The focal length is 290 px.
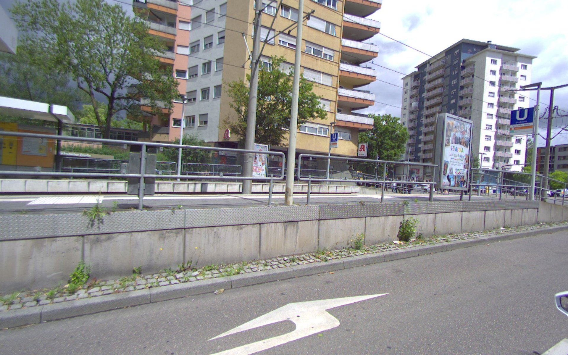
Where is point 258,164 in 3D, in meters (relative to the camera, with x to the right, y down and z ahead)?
(-1.61, -0.81, 16.85)

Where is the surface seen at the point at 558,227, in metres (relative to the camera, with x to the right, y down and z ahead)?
(9.26, 1.58, 9.90)

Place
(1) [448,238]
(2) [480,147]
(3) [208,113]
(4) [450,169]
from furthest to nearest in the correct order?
(2) [480,147] → (3) [208,113] → (4) [450,169] → (1) [448,238]

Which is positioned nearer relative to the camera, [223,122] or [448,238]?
[448,238]

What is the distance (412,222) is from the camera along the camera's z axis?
6710 mm

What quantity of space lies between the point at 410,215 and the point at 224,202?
4.33 m

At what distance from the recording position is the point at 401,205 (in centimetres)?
657

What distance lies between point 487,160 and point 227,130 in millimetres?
76620

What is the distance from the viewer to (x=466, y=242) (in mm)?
6916

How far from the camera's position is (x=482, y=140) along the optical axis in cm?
7714

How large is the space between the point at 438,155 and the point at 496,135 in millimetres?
89378

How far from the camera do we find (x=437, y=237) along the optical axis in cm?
677

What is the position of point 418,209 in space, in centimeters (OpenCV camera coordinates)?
(314, 67, 693)

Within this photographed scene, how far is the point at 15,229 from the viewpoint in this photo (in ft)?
10.6

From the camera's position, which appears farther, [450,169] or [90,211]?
[450,169]

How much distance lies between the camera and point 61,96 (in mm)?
28415

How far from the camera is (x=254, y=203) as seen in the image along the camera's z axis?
5.04 m

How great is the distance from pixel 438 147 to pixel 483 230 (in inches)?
108

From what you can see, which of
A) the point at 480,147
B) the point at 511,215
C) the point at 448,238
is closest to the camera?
the point at 448,238

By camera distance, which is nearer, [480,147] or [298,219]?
[298,219]

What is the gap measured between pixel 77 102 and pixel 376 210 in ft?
115

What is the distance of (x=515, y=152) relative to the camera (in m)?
79.1

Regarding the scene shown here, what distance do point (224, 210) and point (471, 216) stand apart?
7.26 meters
